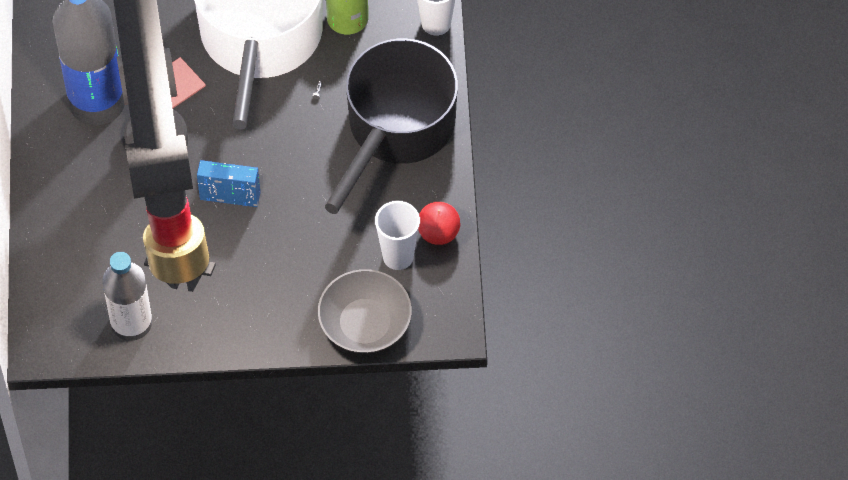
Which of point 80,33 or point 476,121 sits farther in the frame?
point 476,121

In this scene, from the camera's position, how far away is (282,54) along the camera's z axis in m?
4.823

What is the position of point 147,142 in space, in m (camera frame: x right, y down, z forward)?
(-0.367, -0.129, 4.140)

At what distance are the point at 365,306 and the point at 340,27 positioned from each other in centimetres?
48.7

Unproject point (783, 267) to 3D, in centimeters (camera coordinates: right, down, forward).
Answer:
(65.6, 5.0, 569.3)

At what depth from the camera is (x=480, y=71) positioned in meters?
5.901

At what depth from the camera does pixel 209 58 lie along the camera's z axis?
4888mm

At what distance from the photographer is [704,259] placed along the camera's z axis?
224.47 inches

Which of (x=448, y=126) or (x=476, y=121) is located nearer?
(x=448, y=126)

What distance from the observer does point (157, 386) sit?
18.307ft

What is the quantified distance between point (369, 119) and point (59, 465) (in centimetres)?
94.2

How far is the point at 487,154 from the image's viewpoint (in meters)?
5.812

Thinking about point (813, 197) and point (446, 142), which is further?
point (813, 197)

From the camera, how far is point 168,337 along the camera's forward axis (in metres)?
4.649

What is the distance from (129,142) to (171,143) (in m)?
0.639

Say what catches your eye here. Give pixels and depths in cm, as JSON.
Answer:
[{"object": "pot", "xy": [397, 107], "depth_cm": 483.8}, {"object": "cup", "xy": [397, 233], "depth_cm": 469.7}]

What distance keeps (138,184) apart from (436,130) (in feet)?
2.395

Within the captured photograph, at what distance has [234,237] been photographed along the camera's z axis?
4.731 meters
